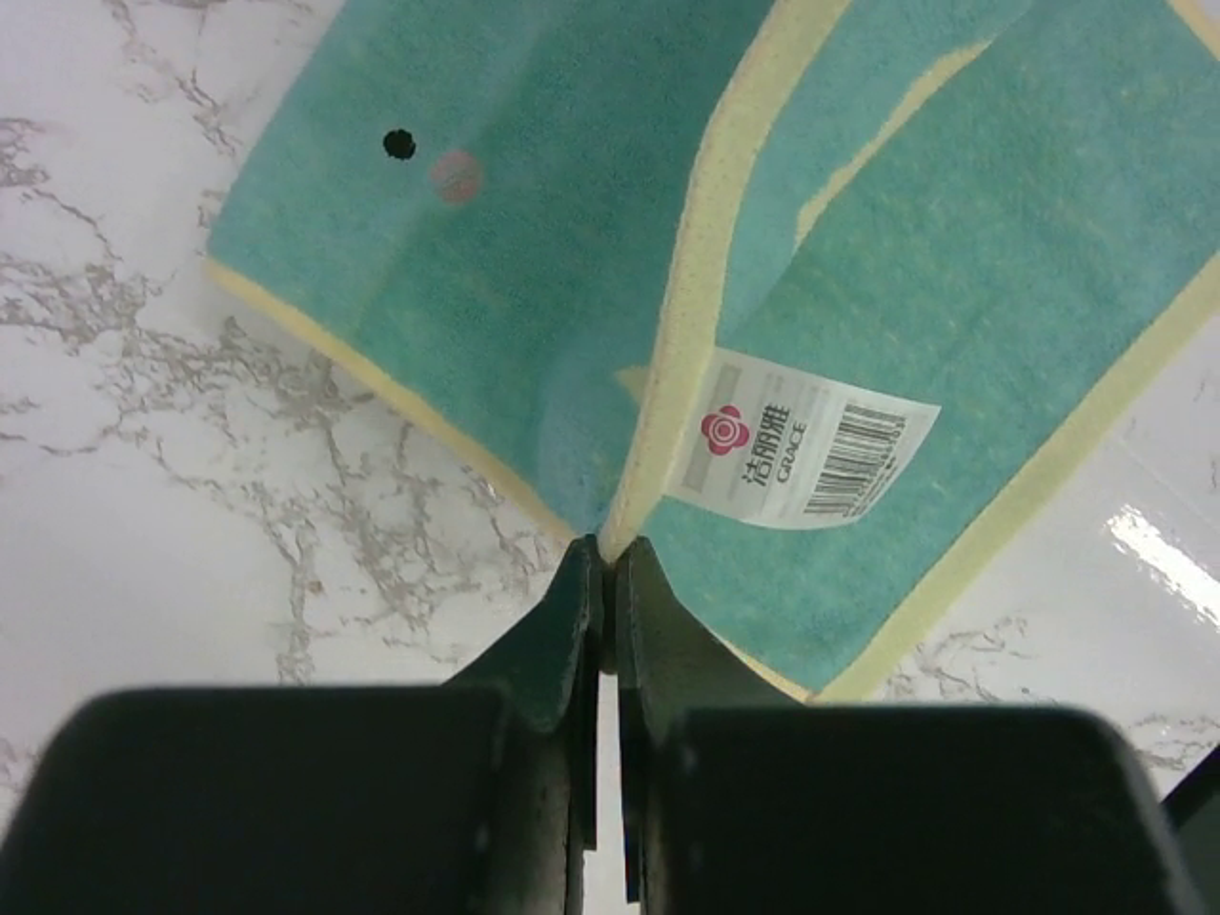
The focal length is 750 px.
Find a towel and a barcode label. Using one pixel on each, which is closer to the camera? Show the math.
Towel: pixel (548, 208), depth ≈ 22.1 cm
Barcode label: pixel (862, 458), depth ≈ 14.1 cm
Depths: 14.1 < 22.1
Answer: barcode label
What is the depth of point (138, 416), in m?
0.234
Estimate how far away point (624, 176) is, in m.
0.219
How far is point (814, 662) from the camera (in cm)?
25.8
